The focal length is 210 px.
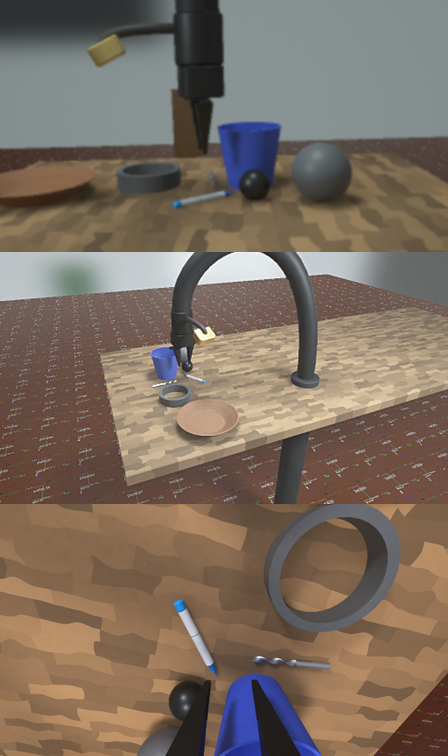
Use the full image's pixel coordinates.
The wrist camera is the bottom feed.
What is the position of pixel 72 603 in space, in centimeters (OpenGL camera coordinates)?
(-13.7, 2.4, -19.0)

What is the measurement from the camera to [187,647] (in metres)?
0.21

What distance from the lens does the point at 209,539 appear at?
0.16m

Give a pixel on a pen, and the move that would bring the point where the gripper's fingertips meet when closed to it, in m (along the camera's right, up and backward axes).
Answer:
[194, 634], offset (-0.032, 0.034, -0.039)

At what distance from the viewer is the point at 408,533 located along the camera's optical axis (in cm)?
16.1

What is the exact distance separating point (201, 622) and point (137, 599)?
0.198ft

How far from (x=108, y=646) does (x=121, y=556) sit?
9.2cm

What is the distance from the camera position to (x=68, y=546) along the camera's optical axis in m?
0.17

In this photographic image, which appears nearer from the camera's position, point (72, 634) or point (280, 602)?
point (280, 602)

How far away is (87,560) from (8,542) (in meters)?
0.06

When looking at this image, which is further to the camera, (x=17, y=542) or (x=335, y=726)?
(x=335, y=726)

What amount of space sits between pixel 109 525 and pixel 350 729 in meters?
0.34

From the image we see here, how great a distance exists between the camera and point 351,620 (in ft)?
0.55

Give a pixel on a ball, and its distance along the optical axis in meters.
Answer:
(183, 698), 0.198 meters

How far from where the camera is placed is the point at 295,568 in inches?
6.82

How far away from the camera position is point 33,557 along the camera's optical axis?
172 millimetres

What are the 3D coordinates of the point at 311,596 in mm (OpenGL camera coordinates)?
(77, 30, -184)

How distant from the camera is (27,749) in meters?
0.29

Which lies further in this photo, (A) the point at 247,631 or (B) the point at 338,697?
(B) the point at 338,697

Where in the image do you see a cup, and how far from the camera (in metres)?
(245,723), 0.161 metres
